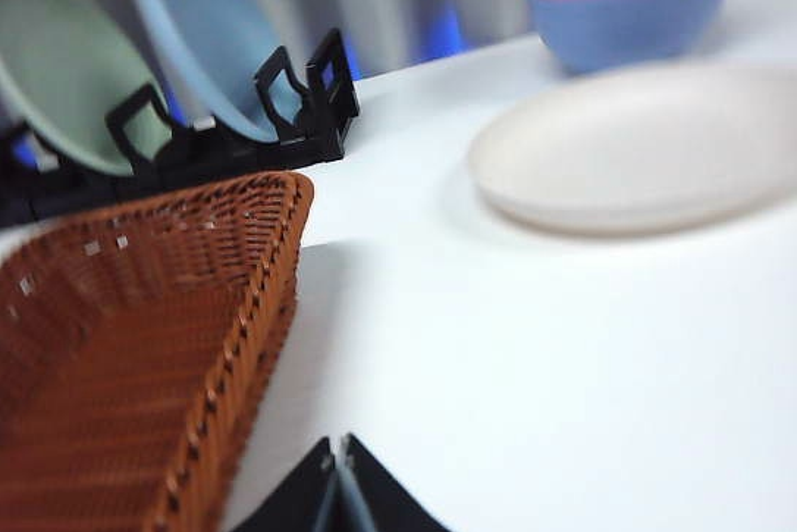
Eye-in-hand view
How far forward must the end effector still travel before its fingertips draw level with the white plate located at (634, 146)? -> ~32.8 centimetres
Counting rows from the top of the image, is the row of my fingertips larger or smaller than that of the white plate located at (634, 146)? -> Larger
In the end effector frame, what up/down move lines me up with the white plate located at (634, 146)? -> Up 2.6 centimetres
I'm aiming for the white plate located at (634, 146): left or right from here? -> Right
